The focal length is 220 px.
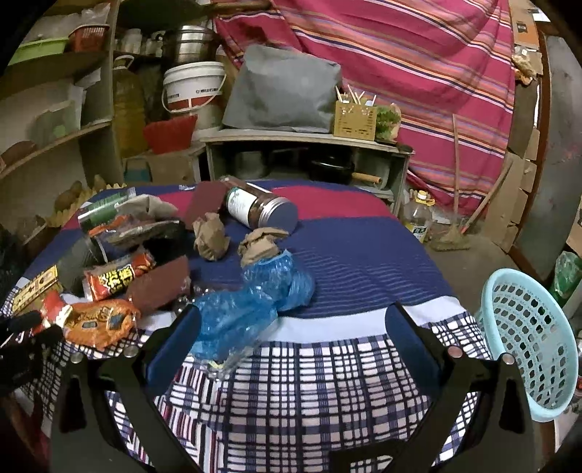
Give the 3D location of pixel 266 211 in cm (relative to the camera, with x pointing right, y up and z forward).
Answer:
(-3.1, 3.3, 26.7)

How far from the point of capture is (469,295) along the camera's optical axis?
82.4cm

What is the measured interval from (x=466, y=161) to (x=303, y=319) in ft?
4.75

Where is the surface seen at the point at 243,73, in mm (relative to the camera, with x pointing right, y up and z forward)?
(-192, 660, 698)

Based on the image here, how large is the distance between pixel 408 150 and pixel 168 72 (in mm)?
1028

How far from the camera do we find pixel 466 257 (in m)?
1.06

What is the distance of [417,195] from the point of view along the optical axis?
964mm

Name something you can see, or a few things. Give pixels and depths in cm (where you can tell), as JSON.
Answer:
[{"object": "metal-lidded jar", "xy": [262, 207], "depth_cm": 27.1}, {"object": "light blue basket", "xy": [527, 342]}, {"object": "blue plastic bag", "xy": [251, 302], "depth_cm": 16.7}]

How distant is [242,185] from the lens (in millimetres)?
318

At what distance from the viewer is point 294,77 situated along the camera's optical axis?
2.135 ft

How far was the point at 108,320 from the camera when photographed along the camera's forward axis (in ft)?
0.50

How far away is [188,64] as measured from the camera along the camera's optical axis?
0.65 m

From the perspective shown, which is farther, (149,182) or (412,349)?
(149,182)

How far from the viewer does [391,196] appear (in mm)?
803

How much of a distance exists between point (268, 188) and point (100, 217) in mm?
323

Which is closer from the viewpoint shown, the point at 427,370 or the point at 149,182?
the point at 427,370

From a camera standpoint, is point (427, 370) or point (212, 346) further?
point (212, 346)

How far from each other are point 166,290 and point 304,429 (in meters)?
0.17
